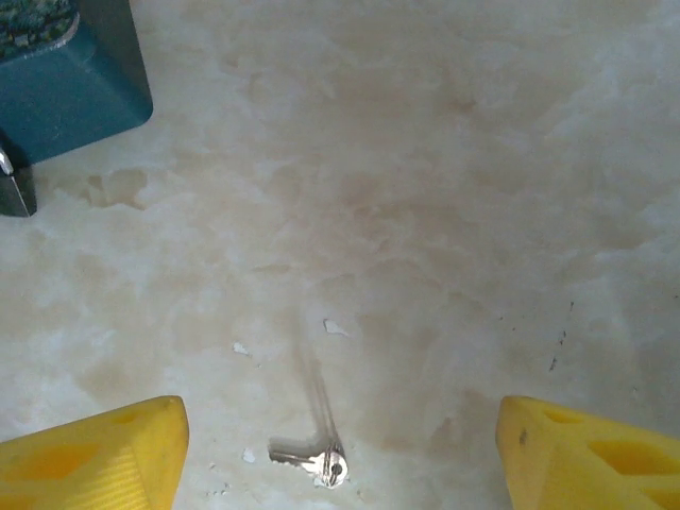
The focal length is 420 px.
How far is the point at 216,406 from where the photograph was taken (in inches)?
8.66

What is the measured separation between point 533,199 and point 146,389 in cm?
23.8

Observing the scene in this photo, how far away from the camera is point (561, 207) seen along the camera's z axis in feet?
0.754

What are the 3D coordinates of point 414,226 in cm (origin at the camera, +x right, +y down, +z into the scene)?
(4.2, -1.8, 23.5)

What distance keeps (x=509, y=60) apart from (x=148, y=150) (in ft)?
0.761

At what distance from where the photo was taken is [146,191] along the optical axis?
0.838ft

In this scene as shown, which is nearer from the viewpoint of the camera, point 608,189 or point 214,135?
point 608,189

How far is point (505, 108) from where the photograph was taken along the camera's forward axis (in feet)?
0.812

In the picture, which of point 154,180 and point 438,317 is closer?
point 438,317

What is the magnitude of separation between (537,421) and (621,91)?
24.7 centimetres

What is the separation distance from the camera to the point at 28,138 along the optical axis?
245mm

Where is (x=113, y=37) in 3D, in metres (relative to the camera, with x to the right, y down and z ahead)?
(-0.128, -0.125, 0.233)

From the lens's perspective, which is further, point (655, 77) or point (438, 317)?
point (655, 77)

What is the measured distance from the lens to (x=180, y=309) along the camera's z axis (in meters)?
0.235

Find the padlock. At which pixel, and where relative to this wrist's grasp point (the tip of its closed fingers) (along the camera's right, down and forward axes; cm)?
(13,190), offset (-19.1, -7.5, 14.7)

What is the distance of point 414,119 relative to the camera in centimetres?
25.1

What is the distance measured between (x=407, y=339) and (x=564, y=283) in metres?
0.088

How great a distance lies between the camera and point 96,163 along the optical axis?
0.264 m

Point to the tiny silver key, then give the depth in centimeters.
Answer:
[317,463], 20.9 centimeters
